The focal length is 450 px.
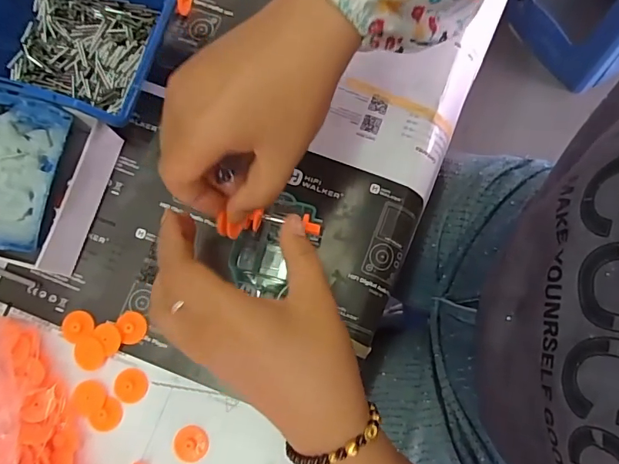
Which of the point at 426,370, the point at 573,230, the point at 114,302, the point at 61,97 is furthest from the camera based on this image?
the point at 426,370

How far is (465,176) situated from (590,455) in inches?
13.62

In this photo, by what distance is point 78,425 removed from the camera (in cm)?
29.7

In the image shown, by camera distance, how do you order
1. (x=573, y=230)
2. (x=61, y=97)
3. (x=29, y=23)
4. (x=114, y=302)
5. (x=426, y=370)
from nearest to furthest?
(x=573, y=230) < (x=61, y=97) < (x=114, y=302) < (x=29, y=23) < (x=426, y=370)

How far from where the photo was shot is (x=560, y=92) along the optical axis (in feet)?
3.544

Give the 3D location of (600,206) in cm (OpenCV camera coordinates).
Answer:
(13.0, -1.1, 19.8)

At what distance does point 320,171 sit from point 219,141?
0.123 metres

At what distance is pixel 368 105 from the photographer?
0.345 meters

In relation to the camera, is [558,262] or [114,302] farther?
[114,302]

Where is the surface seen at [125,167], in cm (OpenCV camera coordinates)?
(-13.6, -4.7, 33.9)

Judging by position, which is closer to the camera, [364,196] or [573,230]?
[573,230]

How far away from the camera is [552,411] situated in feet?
0.666

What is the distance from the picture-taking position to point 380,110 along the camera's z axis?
34.3cm

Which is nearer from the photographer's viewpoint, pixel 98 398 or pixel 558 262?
pixel 558 262

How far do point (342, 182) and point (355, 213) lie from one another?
2.6cm

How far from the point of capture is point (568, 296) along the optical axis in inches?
8.18

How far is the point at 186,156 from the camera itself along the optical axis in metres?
0.228

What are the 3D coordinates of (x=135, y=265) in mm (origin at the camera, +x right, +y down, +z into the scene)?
(-124, 25, 323)

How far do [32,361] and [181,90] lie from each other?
0.211 m

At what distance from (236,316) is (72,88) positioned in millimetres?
241

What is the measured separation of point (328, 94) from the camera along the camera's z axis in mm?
232

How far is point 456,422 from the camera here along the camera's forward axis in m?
0.416

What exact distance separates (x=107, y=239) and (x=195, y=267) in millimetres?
131
